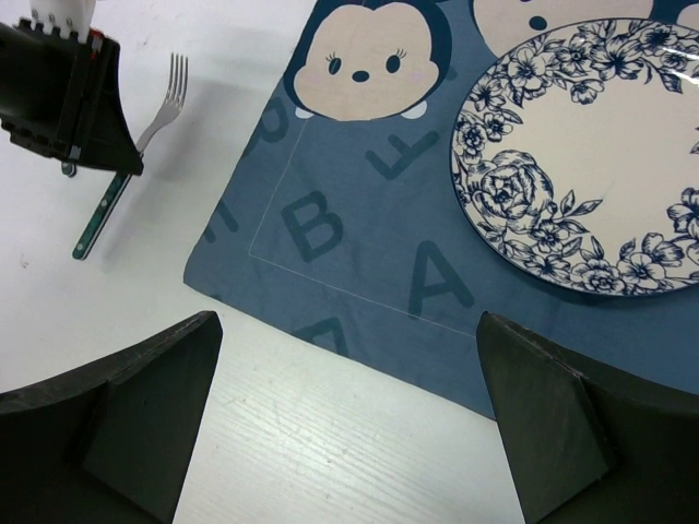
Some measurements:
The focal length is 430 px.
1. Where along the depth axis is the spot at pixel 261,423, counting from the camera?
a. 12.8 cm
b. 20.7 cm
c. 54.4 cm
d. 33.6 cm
d. 33.6 cm
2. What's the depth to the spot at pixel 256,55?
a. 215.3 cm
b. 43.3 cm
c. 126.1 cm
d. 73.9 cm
b. 43.3 cm
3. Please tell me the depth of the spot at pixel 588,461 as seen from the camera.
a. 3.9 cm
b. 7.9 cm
b. 7.9 cm
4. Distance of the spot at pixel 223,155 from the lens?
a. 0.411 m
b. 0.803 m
a. 0.411 m
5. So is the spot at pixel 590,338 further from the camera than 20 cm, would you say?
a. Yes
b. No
a. Yes
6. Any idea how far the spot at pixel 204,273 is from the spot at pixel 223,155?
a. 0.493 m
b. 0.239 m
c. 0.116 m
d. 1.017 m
c. 0.116 m
